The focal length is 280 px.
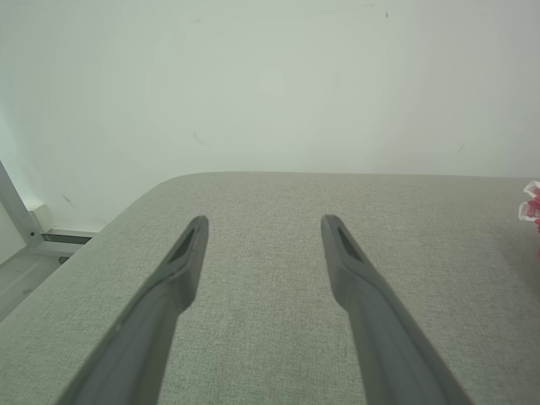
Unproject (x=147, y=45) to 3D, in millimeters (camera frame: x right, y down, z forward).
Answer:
(-266, -343, 612)

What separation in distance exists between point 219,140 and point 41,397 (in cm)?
57.6

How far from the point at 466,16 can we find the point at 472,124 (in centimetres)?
19.8

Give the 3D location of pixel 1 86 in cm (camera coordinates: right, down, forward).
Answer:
(-71.7, -31.2, 71.1)

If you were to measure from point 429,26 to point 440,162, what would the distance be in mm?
269

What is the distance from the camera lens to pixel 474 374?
185 millimetres

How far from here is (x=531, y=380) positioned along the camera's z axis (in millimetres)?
179

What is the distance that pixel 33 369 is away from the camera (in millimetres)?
208

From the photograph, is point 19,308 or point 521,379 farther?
point 19,308

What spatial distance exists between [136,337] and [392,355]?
59 millimetres

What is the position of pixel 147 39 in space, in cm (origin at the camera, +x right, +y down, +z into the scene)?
(-26.3, -35.3, 60.7)

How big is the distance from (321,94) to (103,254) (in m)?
0.503

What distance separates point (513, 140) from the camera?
0.582m

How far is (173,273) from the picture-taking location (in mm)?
81

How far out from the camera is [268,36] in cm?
57.0

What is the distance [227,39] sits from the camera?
58.3cm

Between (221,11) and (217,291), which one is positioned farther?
(221,11)

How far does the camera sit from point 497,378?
18.2cm

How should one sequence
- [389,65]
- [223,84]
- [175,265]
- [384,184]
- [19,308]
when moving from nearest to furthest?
[175,265]
[19,308]
[384,184]
[389,65]
[223,84]

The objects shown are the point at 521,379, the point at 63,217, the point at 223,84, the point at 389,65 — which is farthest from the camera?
the point at 63,217

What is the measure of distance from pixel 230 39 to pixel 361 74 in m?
0.275

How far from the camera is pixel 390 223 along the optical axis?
12.94 inches
